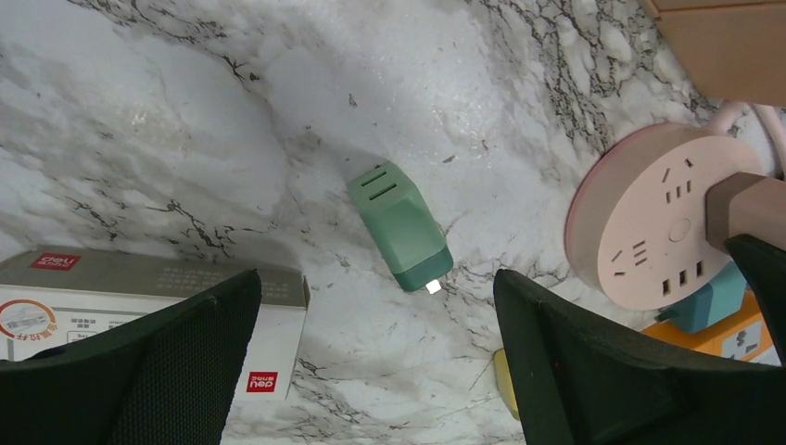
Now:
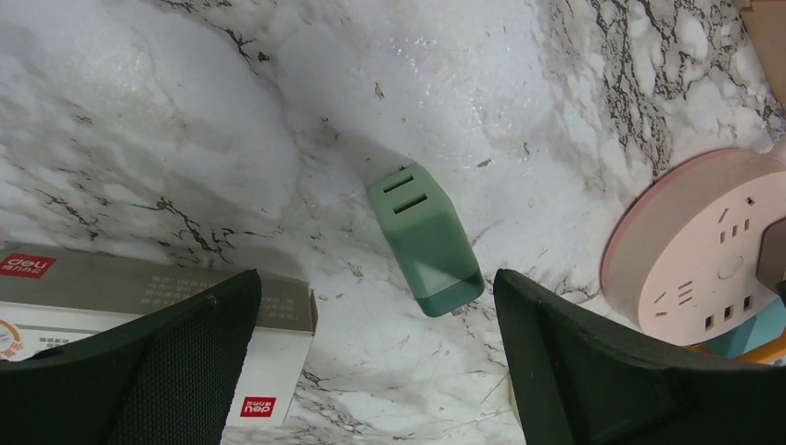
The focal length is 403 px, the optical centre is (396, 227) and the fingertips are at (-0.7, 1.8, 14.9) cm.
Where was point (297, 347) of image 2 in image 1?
[293, 322]
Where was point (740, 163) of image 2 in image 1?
[675, 130]
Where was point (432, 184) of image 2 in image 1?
[402, 176]
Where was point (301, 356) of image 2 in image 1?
[297, 332]
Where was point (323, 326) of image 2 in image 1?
[317, 315]
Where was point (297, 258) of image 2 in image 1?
[291, 250]
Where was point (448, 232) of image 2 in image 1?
[416, 212]
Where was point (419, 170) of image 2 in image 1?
[391, 166]
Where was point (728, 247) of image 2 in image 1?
[674, 208]
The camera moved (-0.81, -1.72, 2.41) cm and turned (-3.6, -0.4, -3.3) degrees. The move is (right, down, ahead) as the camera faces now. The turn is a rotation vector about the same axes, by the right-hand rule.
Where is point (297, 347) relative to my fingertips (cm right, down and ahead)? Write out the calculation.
Match in image 1: (293, 322)
Lens distortion: small
Corrected for the turn = (293, 322) rotated by (3.6, 0.4, 3.3) degrees = (293, 290)
Parallax in y = 290 - 347 = -57 px
Pixels from centre = 290 - 227 = 63 px
Depth = (focal length × move down - pixels from centre × move ahead) / parallax = (403 × (-1.72) - 63 × 2.41) / (-57) = (-693.16 - 151.83) / (-57) = -844.99 / (-57) = 14.8 cm
Right of the camera = (x - centre x) × depth / focal length = (297 - 396) × 14.8 / 403 = -3.6 cm
Down from the camera = (y - centre y) × depth / focal length = (347 - 227) × 14.8 / 403 = 4.4 cm
From the fingertips = (right, down, depth) - fingertips = (-3.6, 4.4, 14.8) - (-0.7, 1.8, 14.9) = (-2.9, 2.6, -0.1) cm
Between the fingers? maybe
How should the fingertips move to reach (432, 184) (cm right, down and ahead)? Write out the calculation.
Match in image 1: (402, 176)
Lens distortion: small
Corrected for the turn = (402, 176) rotated by (3.6, 0.4, 3.3) degrees = (409, 151)
Parallax in y = 151 - 184 = -33 px
Pixels from centre = 151 - 227 = -76 px
Depth = (focal length × move down - pixels from centre × move ahead) / parallax = (403 × (-1.72) - (-76) × 2.41) / (-33) = (-693.16 - (-183.16)) / (-33) = -510 / (-33) = 15.5 cm
Right of the camera = (x - centre x) × depth / focal length = (432 - 396) × 15.5 / 403 = 1.4 cm
Down from the camera = (y - centre y) × depth / focal length = (184 - 227) × 15.5 / 403 = -1.7 cm
From the fingertips = (right, down, depth) - fingertips = (1.4, -1.7, 15.5) - (-0.7, 1.8, 14.9) = (2.1, -3.5, 0.6) cm
Between the fingers? no
